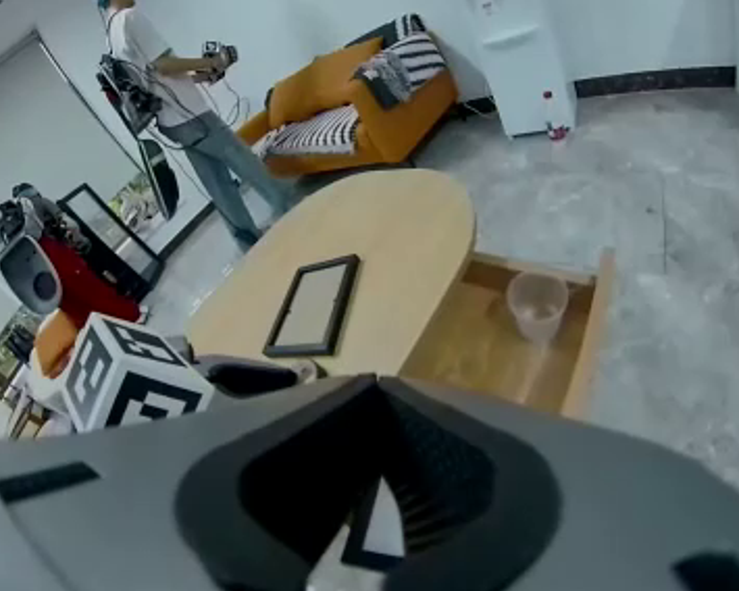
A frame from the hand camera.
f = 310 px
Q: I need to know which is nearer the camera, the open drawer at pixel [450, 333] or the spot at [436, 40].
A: That's the open drawer at pixel [450, 333].
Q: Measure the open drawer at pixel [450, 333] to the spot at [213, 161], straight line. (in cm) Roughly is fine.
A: Close to 152cm.
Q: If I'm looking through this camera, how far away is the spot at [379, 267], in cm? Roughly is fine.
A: Approximately 41cm.
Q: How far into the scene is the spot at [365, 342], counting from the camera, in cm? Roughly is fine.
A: I'd say 35cm.
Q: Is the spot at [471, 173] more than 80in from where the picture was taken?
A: No
